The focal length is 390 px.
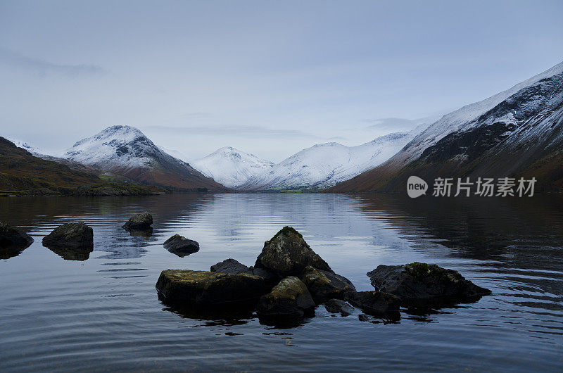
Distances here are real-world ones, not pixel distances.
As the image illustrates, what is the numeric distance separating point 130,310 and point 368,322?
11114 millimetres

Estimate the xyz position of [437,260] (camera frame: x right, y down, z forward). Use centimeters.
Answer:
(1227, 585, 3034)

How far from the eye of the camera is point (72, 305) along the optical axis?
19156mm

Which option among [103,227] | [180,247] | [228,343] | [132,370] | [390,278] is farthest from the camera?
[103,227]

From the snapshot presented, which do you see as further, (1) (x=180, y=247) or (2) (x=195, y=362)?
(1) (x=180, y=247)

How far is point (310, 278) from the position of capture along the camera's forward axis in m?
22.0

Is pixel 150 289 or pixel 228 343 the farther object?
pixel 150 289

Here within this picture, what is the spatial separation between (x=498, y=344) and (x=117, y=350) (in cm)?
1386

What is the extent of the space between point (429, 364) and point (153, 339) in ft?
32.7

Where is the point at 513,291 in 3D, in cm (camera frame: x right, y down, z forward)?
(1297, 589, 2156)

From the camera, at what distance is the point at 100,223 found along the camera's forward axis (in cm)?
6003

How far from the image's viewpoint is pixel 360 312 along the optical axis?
18688 millimetres

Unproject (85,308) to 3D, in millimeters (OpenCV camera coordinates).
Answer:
(-9456, 5891, 18594)

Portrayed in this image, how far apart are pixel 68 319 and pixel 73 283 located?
7339 millimetres

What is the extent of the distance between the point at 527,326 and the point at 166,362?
14.5m

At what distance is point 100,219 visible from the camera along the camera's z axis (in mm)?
67375

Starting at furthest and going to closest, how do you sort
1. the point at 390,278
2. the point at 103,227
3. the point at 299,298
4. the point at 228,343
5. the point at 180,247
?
the point at 103,227, the point at 180,247, the point at 390,278, the point at 299,298, the point at 228,343

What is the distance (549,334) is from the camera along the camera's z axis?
49.3 feet

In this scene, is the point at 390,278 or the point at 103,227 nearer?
the point at 390,278

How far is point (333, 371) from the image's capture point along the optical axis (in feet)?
40.0

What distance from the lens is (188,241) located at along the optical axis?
36.4 m

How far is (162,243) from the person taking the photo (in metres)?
40.4

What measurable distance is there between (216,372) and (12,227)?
119 ft
